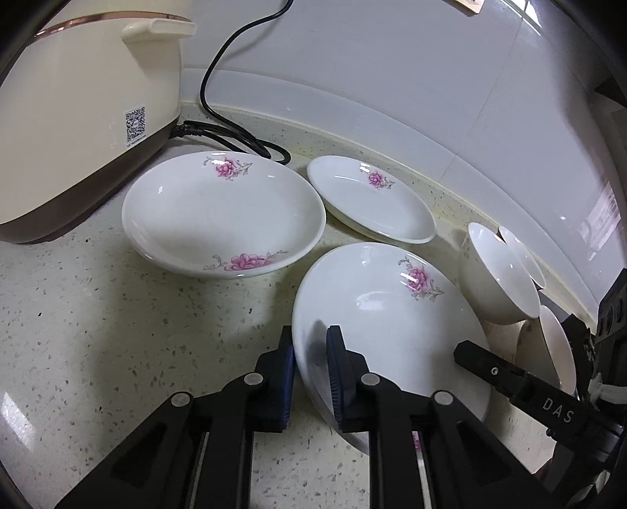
### Depth reading at the point at (275, 361)? Tell me briefly.
Depth: 4 inches.

### Compute the depth of the point at (468, 316) in camera coordinates. Tell me briefly.
6 inches, roughly.

### Camera distance of the point at (450, 409)? Answer in a sentence.
I'd estimate 2 inches.

### camera to the point at (464, 256) distance pls
Answer in a sentence.
That's 7 inches.

### Now determine: the point at (161, 209) or the point at (480, 100), which is farther from the camera? Tell me briefly.
Probably the point at (480, 100).

### How far from the camera would you say the point at (383, 73) is? Tell me briefly.
Estimated at 8 inches.

